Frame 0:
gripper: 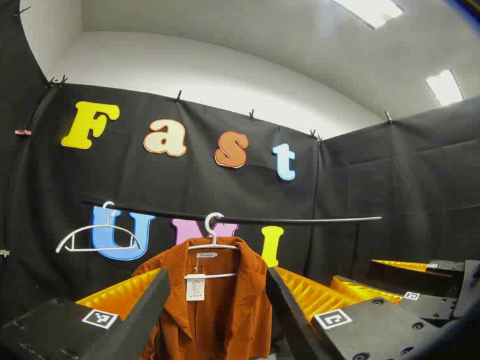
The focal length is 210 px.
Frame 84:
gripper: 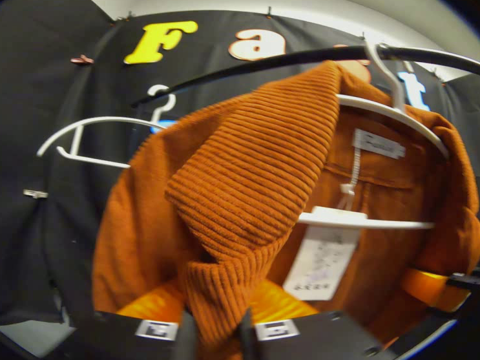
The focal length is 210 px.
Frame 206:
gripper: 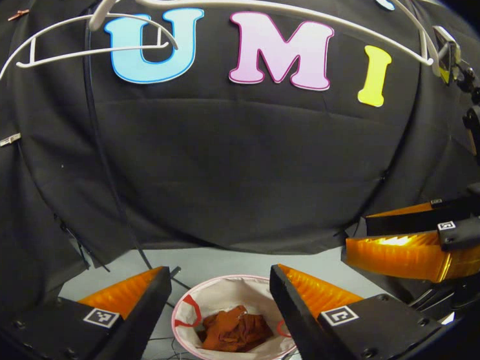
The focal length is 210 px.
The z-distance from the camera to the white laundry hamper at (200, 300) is 502 millimetres.
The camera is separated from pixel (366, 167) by 737 millimetres.
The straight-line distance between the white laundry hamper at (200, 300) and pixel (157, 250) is 594 millimetres.
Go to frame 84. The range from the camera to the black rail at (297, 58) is 183 millimetres.
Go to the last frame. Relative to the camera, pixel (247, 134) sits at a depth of 657 millimetres.
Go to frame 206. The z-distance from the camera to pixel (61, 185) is 722 millimetres.
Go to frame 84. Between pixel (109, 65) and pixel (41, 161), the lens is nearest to pixel (41, 161).
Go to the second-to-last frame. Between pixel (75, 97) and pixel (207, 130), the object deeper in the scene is pixel (75, 97).
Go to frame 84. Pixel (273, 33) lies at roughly 700 millimetres from the camera.
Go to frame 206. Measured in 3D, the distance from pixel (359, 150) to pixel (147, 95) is 790 millimetres.
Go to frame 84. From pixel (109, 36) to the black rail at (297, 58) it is 1253 millimetres.
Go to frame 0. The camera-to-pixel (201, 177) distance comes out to 1096 millimetres.
